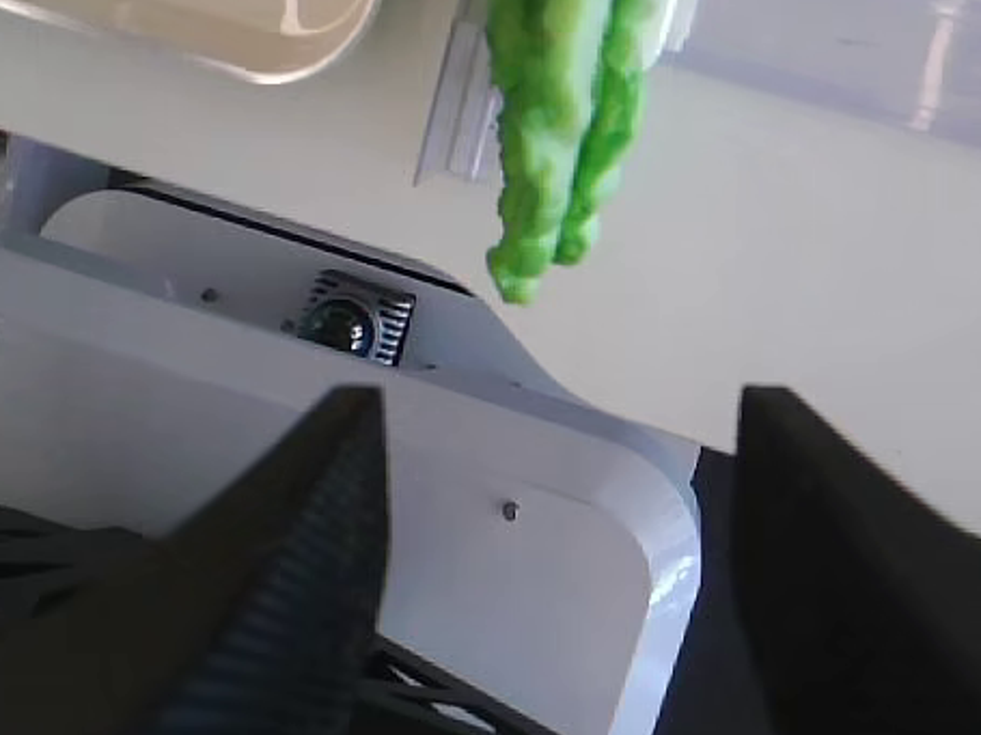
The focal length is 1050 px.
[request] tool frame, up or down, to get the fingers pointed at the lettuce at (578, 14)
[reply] up
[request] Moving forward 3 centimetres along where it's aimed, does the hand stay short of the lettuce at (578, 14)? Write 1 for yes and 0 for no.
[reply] 1
